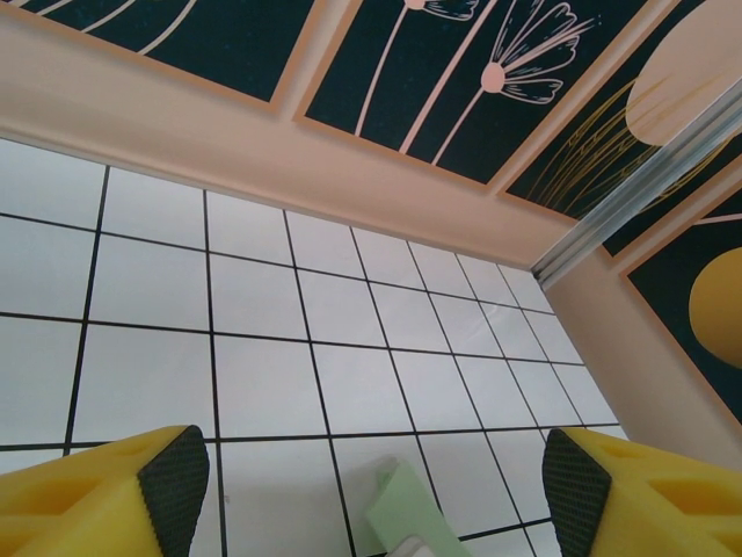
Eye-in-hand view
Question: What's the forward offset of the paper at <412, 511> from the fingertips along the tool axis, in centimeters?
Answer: 20.2 cm.

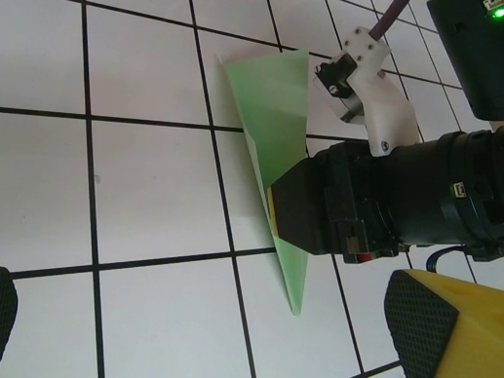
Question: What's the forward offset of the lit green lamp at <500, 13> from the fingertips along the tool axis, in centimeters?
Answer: 8.1 cm.

